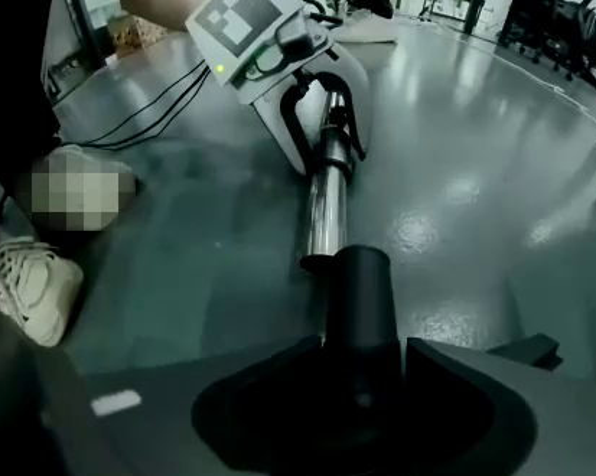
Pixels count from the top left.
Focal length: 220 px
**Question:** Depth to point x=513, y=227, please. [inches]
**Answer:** Roughly 5.9 in

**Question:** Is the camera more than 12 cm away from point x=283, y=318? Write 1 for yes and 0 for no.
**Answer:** 1

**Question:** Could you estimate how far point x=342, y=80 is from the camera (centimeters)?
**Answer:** Roughly 17.7 cm

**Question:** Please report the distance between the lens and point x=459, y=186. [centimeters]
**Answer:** Roughly 19.0 cm

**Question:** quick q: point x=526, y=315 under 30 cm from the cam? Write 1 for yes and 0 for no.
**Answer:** 1

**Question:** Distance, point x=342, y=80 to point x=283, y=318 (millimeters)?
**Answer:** Roughly 212 mm

